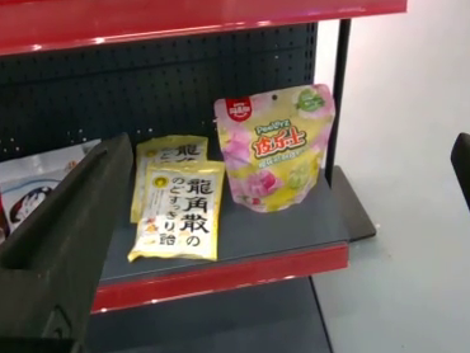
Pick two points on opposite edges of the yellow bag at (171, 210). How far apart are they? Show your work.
Actual span ≈ 12.4 cm
Edges: (142, 208), (219, 215)
Apparent span = √((219 - 142)² + (215 - 208)²) = 77 px
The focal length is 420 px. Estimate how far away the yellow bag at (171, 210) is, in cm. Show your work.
Depth = focal length · actual span / apparent span = 420 · 12.4 / 77 = 67.6 cm
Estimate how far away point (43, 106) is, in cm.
72.4
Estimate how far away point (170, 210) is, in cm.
67.0
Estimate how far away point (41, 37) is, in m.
0.312
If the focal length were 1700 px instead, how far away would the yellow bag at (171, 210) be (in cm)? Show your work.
Depth = focal length · actual span / apparent span = 1700 · 12.4 / 77 = 273.8 cm
